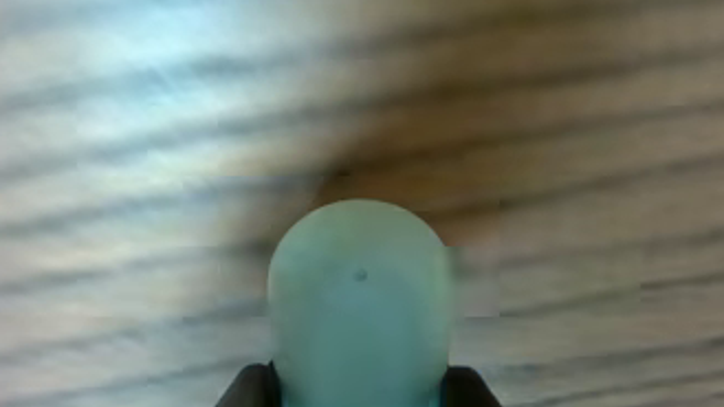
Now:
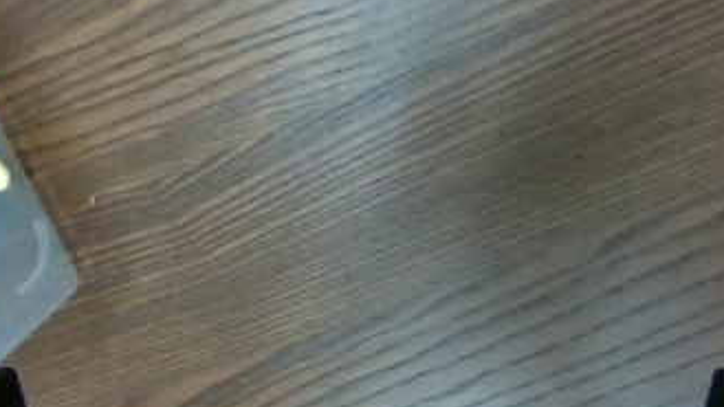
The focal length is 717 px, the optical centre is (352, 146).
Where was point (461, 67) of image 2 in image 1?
out of view
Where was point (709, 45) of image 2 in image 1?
out of view
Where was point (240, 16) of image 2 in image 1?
out of view
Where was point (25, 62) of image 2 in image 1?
out of view
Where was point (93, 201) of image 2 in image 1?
out of view
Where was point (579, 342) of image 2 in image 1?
out of view
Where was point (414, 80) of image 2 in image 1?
out of view
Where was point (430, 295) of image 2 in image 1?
out of view
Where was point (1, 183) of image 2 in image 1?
out of view
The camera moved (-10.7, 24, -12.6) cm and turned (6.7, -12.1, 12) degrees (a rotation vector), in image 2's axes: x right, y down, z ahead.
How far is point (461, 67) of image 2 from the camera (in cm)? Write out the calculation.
Same point in image 1: out of view, so can't triangulate
Depth by eye ≈ 28.4 cm
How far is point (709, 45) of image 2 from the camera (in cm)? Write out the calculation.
Same point in image 1: out of view, so can't triangulate
Depth by eye ≈ 26.8 cm
